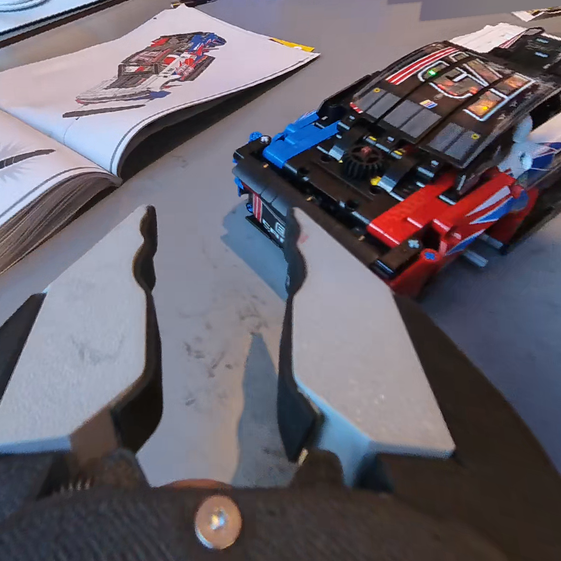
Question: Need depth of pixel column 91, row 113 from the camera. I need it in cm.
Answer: I'd estimate 25.9 centimetres.

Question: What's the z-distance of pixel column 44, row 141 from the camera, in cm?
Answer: 23.9 centimetres or so.

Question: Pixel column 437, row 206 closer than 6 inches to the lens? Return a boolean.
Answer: False

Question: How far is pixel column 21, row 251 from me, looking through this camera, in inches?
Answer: 8.3 inches, roughly.

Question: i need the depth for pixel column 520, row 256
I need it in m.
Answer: The camera is 0.242 metres from pixel column 520, row 256.

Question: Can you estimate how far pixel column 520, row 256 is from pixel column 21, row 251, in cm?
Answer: roughly 28.6 centimetres

